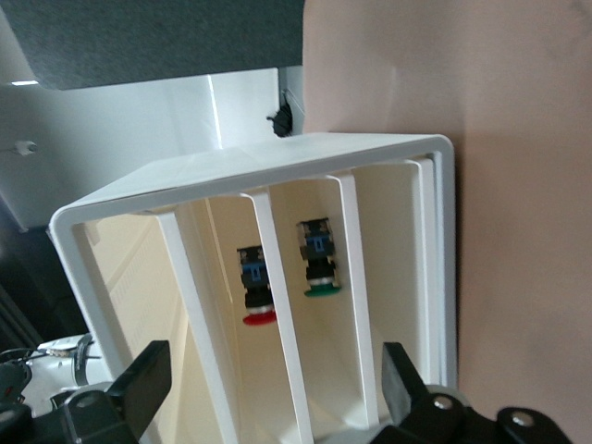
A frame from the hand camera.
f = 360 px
Of the pair the spot at pixel 505,298 and the red button at 256,289, the one farther out is the red button at 256,289.
Between the spot at pixel 94,404 and the spot at pixel 471,64, the one closer to the camera is the spot at pixel 94,404.
distance from the red button at 256,289 to the spot at pixel 471,64 is roughly 26.0 centimetres
In camera coordinates, the spot at pixel 405,389 has a depth of 11.6 centimetres.
The spot at pixel 520,357 sits 25.9 centimetres from the camera.
